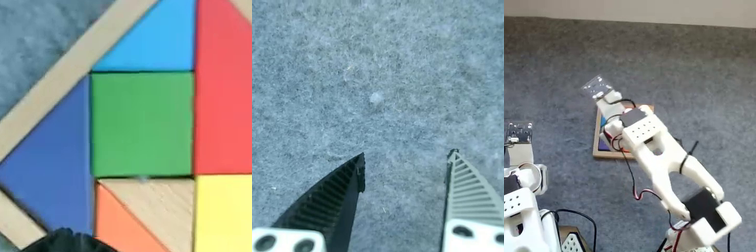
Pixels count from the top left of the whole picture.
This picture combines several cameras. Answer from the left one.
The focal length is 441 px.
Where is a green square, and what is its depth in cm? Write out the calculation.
Pixel: (142, 123)
Edges: (90, 124), (193, 124)
Span in pixels = 193 - 90 = 103 px
True span ≈ 3.5 cm
Depth = focal length × true span / span in pixels = 441 × 3.5 / 103 = 15.0 cm
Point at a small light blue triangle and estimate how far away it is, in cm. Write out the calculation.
Pixel: (162, 30)
Edges: (142, 17), (193, 67)
Span in pixels = √((193 - 142)² + (67 - 17)²) = 71 px
True span ≈ 2.4 cm
Depth = focal length × true span / span in pixels = 441 × 2.4 / 71 = 14.9 cm
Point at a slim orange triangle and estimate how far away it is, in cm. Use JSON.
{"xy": [136, 242], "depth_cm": 15.7}
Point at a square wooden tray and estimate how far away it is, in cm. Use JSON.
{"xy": [72, 70], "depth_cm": 15.0}
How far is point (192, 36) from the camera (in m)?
0.149
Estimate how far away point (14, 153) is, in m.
0.152
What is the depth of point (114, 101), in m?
0.151
